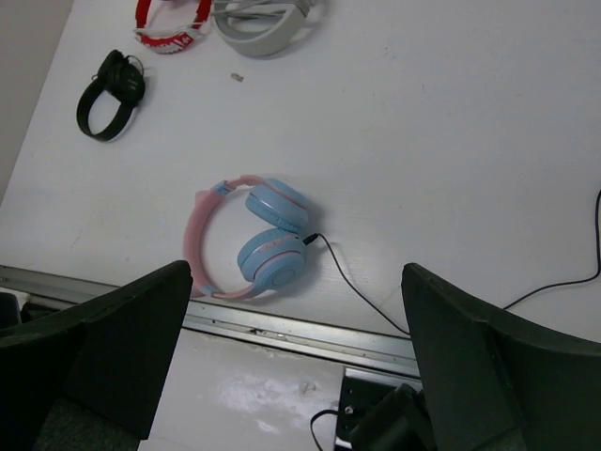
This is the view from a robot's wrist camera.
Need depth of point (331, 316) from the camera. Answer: 18.8 in
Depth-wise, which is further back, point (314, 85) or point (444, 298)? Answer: point (314, 85)
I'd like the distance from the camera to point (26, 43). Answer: 32.1 in
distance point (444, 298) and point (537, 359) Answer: 1.7 in
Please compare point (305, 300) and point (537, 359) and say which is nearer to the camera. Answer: point (537, 359)
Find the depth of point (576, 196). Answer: 16.3 in
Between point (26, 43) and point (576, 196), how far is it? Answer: 42.5 in
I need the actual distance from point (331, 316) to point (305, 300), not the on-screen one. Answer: 1.6 in
